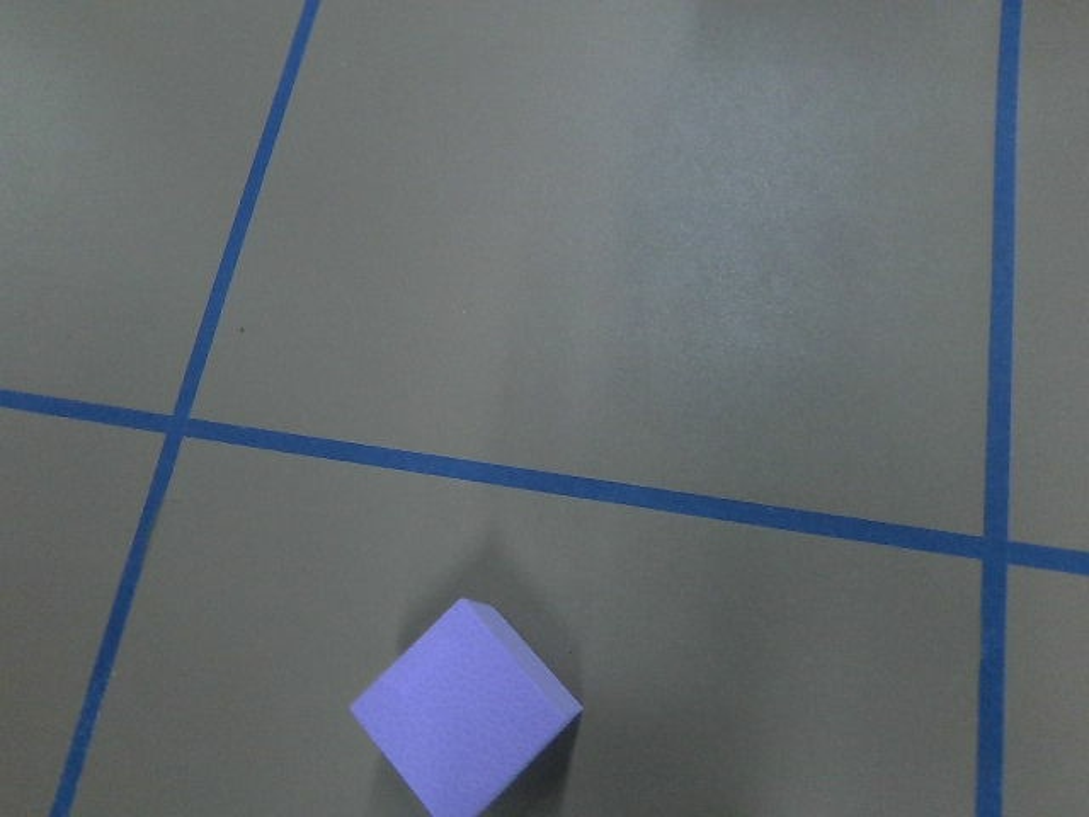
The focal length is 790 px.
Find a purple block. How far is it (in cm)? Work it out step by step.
Position in the image: (467, 707)
Edges: (405, 652), (520, 770)
Apparent span = √((520 − 405)² + (770 − 652)²) = 165 px
True span ≈ 6.2 cm
Depth = focal length × true span / apparent span = 790 × 6.2 / 165 = 29.7 cm
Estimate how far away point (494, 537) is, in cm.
37.6
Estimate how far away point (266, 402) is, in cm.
41.3
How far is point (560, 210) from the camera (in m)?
0.419
